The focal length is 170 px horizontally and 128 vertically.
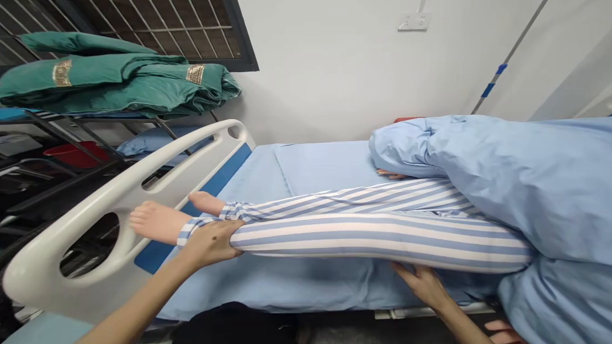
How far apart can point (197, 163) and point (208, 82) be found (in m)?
0.754

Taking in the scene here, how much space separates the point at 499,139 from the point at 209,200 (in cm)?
78.9

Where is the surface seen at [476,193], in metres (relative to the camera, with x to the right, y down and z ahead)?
(0.387, 0.066, 0.336)

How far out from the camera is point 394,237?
0.288m

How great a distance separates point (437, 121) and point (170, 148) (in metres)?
0.874

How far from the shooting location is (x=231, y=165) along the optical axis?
867 millimetres

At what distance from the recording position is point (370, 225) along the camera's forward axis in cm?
30.3

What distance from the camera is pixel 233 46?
46.02 inches

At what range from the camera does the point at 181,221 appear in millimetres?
433

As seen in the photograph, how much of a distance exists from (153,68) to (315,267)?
4.272ft

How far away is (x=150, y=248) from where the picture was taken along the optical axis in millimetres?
501

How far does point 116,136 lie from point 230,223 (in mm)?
2046

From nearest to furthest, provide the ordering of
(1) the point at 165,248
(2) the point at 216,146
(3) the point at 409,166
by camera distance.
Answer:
(1) the point at 165,248
(3) the point at 409,166
(2) the point at 216,146

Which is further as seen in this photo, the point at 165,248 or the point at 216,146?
the point at 216,146

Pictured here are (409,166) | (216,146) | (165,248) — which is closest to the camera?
(165,248)

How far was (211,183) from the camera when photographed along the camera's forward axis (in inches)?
29.29

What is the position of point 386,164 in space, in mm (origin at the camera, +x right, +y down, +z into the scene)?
(344, -40, 677)

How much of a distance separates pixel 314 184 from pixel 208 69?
1.069 m

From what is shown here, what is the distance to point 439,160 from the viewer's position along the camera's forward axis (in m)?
0.432

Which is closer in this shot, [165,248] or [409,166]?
[165,248]

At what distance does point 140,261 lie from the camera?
0.494m

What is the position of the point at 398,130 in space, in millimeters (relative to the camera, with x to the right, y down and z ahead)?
(354, -206, 592)
